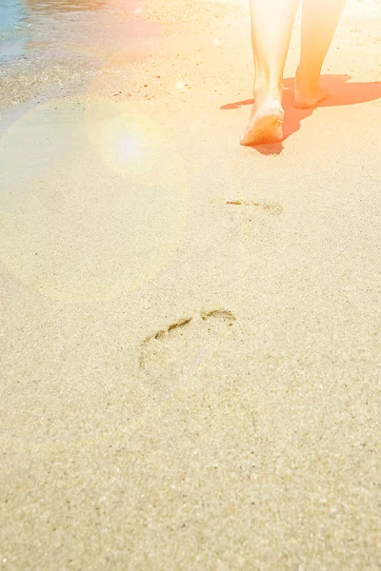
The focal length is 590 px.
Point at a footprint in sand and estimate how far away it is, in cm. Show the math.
Position in the image: (182, 348)
Edge pixels: (147, 377), (230, 311)
Size in the image = √((230 − 147)² + (377 − 311)²) = 106 px
True size ≈ 19.0 cm
Depth = focal length × true size / size in the image = 590 × 19.0 / 106 = 105.8 cm
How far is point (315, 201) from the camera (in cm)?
137.6
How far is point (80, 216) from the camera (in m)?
1.39
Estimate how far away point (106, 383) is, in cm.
100.7
